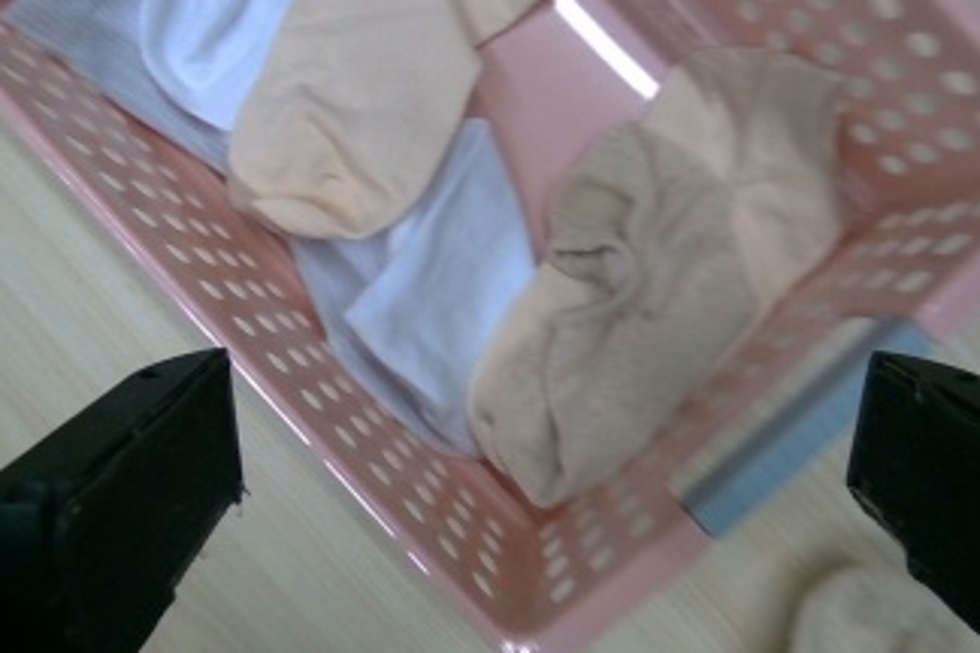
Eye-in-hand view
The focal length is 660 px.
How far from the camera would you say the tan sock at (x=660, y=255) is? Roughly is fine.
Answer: Depth: 240 mm.
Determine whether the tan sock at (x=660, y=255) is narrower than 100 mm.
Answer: yes
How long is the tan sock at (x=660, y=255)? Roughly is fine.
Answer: I make the tan sock at (x=660, y=255) about 132 mm.
